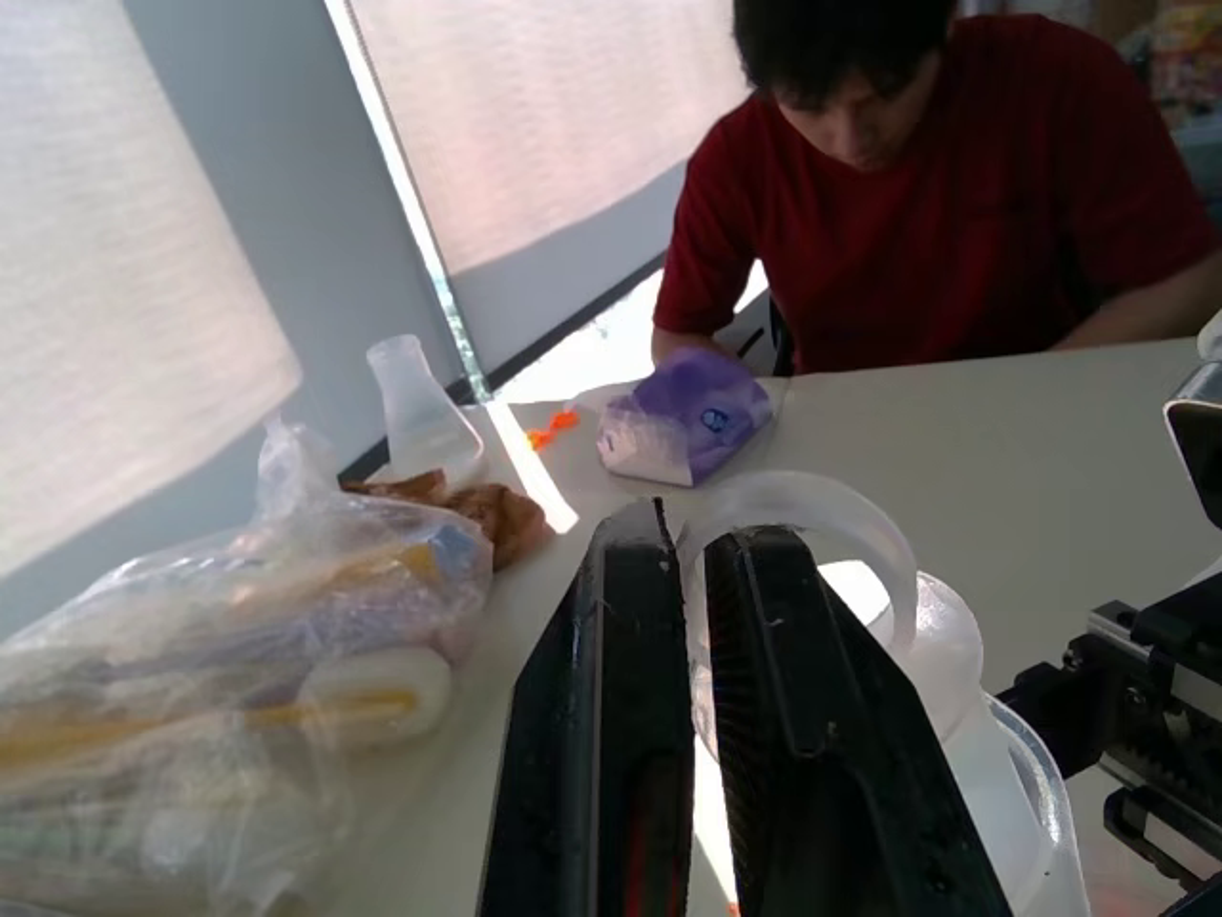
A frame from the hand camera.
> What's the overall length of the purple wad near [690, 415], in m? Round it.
0.14 m
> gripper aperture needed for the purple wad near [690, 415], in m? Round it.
0.09 m
